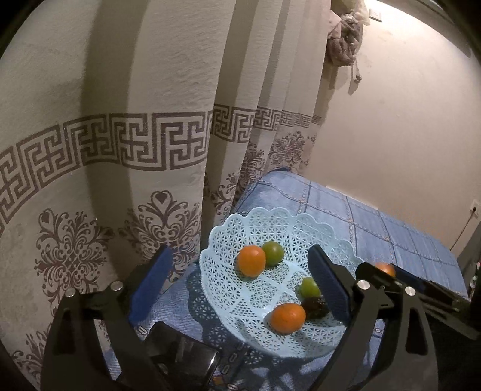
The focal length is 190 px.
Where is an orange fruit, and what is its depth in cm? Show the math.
Pixel: (251, 258)
Opposite edges: (236, 261), (265, 261)
Size in the image = 265 − 236 = 29 px
Actual size ≈ 3.7 cm
Depth = focal length × actual size / size in the image = 190 × 3.7 / 29 = 24.2 cm
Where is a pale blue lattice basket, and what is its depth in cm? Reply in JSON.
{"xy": [241, 300], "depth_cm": 19.9}
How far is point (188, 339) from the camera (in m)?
0.143
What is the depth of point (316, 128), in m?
0.990
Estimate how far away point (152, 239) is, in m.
0.187
